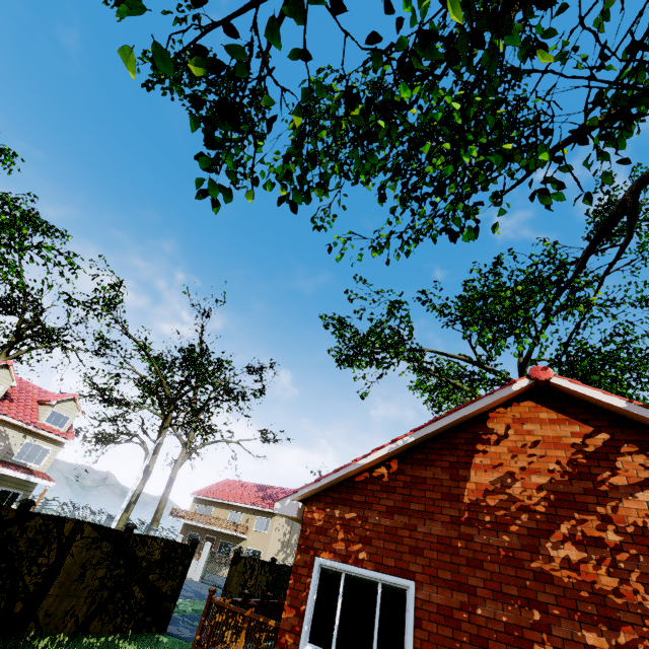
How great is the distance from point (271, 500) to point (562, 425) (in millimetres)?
39293

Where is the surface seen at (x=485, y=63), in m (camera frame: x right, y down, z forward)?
(0.72, -1.16, 1.44)

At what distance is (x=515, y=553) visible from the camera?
18.1 feet

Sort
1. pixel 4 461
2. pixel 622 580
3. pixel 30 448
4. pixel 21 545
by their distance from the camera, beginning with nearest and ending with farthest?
1. pixel 622 580
2. pixel 21 545
3. pixel 4 461
4. pixel 30 448

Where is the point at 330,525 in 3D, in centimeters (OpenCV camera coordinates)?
(12, 432, 696)

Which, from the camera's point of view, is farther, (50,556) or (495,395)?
(50,556)

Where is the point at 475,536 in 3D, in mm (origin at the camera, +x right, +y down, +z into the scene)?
(2717, 3834, 5855)

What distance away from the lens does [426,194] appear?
4.61 meters

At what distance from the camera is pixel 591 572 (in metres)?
5.02

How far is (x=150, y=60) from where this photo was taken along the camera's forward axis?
5.79m

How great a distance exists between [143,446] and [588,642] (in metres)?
35.0

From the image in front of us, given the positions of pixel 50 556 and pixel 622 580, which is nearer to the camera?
pixel 622 580

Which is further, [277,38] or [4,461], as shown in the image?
[4,461]

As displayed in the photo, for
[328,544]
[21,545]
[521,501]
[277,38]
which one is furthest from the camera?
[21,545]

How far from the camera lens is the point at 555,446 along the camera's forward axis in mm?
6195

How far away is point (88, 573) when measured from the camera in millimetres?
8891

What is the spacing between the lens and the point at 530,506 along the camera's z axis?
5797 mm

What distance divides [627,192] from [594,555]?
8508 mm

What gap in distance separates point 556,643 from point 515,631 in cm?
51

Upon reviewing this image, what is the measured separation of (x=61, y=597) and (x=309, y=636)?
6.99 metres

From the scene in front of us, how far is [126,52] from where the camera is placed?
1.05m

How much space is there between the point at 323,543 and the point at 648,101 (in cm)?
796

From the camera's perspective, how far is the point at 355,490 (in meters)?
7.20
